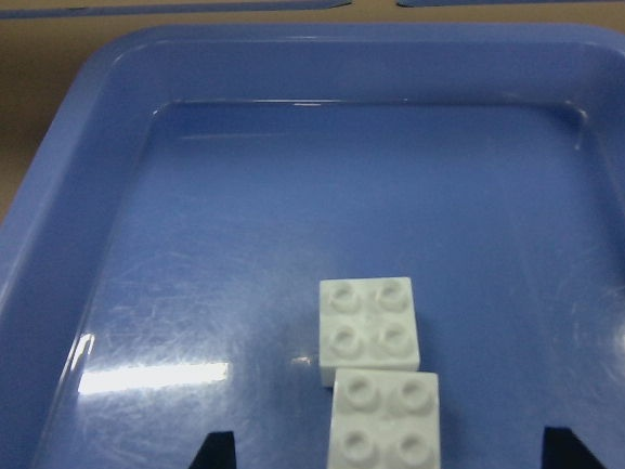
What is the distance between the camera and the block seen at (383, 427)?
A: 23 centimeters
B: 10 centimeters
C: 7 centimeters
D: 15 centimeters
D
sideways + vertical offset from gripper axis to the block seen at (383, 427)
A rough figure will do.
Left: 0 centimeters, then up: 1 centimeter
